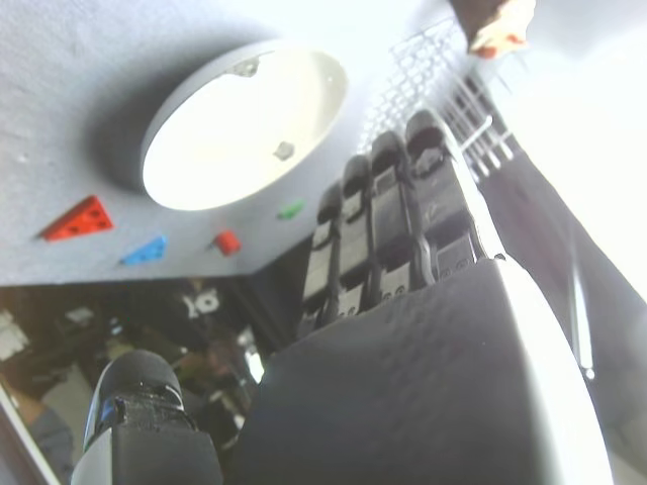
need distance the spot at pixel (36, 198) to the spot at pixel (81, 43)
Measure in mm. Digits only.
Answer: 122
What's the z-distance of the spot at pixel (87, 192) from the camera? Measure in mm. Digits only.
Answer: 249
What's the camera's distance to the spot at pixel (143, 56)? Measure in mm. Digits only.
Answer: 183
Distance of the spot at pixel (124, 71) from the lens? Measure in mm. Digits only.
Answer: 184
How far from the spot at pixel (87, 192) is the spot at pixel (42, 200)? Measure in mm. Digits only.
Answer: 29
